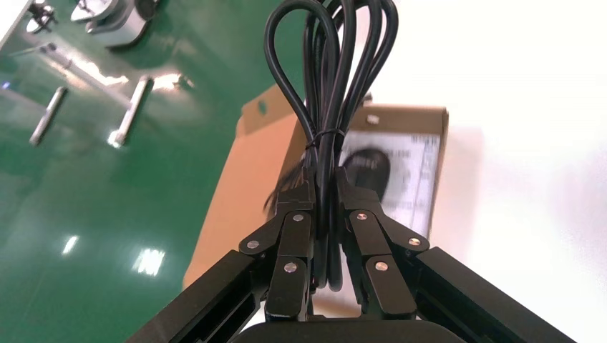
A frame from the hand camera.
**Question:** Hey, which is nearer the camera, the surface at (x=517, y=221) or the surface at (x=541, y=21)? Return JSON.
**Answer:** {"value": "surface at (x=517, y=221)"}

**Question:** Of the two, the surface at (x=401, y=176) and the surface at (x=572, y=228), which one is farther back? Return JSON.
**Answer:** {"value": "surface at (x=401, y=176)"}

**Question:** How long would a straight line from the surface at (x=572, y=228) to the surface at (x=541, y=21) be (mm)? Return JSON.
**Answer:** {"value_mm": 273}

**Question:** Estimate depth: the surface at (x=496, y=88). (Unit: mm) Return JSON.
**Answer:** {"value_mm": 389}

